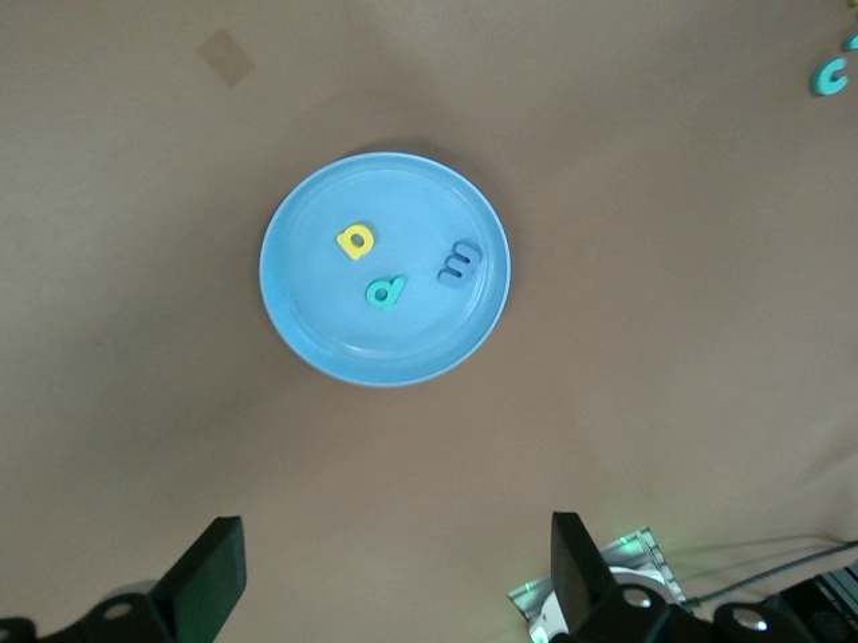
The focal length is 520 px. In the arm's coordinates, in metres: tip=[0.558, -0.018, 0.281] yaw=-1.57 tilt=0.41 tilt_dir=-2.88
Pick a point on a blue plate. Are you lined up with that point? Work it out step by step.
Blue plate: at (385, 257)
Going straight down, the gripper lands at: (377, 240)
Error right in the picture ≈ 0.006 m
Error up in the picture ≈ -0.016 m
Picture right, in the arm's axes = (cos(yaw), sin(yaw)) = (cos(-1.57), sin(-1.57)) = (0.001, -1.000)
Picture up, in the arm's axes = (-sin(yaw), cos(yaw)) = (1.000, 0.001)
Move = error right · picture right + error up · picture up = 0.006 · (0.001, -1.000) + (-0.016) · (1.000, 0.001) = (-0.016, -0.006) m
Goal = tip + move = (0.558, -0.018) + (-0.016, -0.006) = (0.542, -0.024) m
Distance to move = √((-0.016)² + (-0.006)²) = 0.017 m
Lined up (within 0.02 m)? 0.017 < 0.02, so yes
